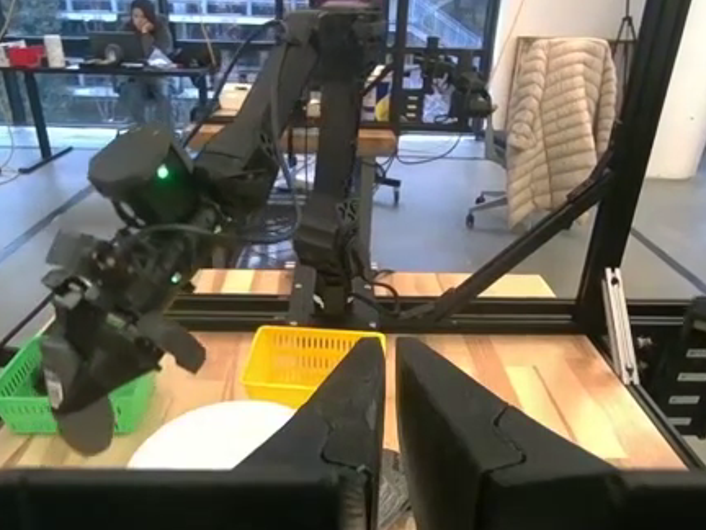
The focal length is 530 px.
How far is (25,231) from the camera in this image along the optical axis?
3.025 metres

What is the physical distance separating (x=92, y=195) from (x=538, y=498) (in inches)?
157.27

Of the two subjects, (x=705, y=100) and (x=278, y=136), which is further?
(x=705, y=100)

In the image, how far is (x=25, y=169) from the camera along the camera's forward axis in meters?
4.000

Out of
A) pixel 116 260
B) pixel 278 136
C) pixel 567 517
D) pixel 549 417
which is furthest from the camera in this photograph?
pixel 549 417

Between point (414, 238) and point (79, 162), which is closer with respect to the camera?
point (414, 238)

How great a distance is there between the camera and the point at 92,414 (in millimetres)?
425

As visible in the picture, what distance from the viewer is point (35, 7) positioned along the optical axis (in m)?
3.981

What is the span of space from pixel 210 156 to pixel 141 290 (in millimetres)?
145

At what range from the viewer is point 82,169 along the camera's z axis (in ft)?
13.376

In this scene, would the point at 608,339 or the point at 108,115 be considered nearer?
the point at 608,339

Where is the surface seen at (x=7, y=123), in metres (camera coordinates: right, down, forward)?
(-2.899, -1.185, 4.356)

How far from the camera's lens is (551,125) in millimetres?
2873

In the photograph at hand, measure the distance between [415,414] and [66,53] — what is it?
4.378 metres

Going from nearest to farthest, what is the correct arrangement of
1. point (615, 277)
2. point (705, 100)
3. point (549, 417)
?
point (549, 417)
point (615, 277)
point (705, 100)

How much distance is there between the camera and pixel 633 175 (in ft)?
2.155

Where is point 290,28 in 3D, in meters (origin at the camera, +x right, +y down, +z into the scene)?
(-0.065, -0.244, 0.544)

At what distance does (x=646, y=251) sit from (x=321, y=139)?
2968mm

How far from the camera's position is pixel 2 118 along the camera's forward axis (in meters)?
4.344

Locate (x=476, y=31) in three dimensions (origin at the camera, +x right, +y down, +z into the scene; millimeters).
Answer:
(901, -1707, 3878)

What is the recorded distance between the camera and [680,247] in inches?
122.90

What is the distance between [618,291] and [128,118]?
4.152 metres

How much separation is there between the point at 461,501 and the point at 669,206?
170.08 inches
